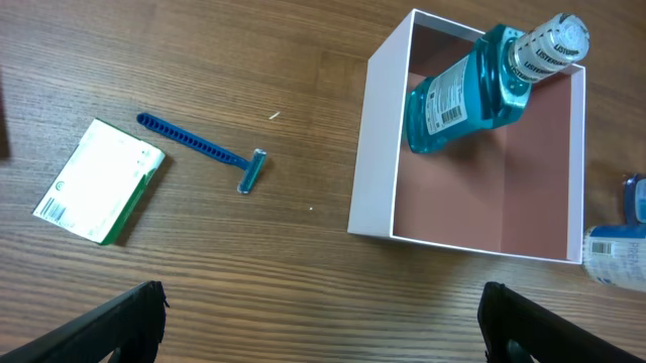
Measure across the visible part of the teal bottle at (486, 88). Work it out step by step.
True size: about 17.3 cm
Edges: (410, 146), (578, 18)
Apparent size = sqrt((578 - 410)^2 + (146 - 18)^2) = 211 px
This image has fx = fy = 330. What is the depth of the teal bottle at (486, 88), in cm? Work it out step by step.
Distance from the camera = focal length * true size / apparent size = 330 * 17.3 / 211 = 27.1 cm
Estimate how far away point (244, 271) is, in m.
0.298
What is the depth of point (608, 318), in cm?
40.1
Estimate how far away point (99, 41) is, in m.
0.289
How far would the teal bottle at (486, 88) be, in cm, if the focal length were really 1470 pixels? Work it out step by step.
Distance from the camera = focal length * true size / apparent size = 1470 * 17.3 / 211 = 120.5 cm
